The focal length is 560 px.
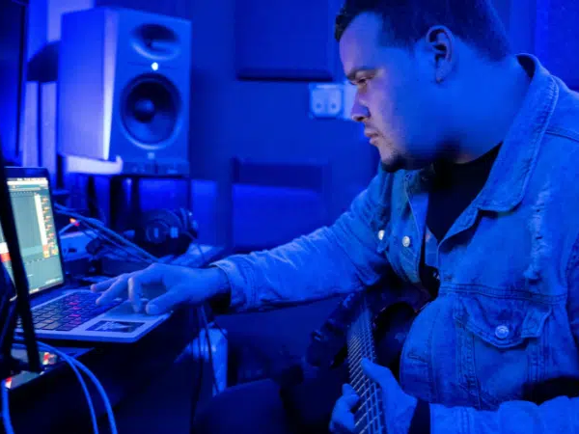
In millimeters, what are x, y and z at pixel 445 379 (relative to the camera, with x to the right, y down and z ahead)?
(258, 270, 934)

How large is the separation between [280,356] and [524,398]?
1630 mm

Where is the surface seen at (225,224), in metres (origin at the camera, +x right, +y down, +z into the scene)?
(-0.28, 0.03, 2.41)

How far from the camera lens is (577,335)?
0.82 m

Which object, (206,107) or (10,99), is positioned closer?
(10,99)

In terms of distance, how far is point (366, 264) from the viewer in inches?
51.8

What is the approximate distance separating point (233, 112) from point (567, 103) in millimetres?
1599

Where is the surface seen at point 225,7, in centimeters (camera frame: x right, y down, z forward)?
(-27, -88, 232)

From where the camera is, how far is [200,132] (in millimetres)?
2371

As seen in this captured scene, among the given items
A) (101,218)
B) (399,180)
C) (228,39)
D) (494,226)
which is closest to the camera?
(494,226)

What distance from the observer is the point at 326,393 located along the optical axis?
1003 millimetres

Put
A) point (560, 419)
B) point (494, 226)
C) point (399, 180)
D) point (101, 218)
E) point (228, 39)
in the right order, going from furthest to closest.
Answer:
point (228, 39)
point (101, 218)
point (399, 180)
point (494, 226)
point (560, 419)

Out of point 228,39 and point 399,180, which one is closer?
point 399,180

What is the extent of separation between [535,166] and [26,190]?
3.48 feet

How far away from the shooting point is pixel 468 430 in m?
0.77

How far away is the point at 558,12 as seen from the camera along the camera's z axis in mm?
2402

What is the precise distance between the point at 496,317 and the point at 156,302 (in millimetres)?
590

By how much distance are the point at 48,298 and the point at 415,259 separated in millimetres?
797

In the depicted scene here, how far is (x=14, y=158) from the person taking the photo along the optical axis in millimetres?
1398

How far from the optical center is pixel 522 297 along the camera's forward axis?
0.88 m

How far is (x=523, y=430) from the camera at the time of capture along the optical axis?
29.3 inches

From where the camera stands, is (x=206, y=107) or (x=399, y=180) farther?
(x=206, y=107)

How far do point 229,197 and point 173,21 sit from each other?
77 centimetres
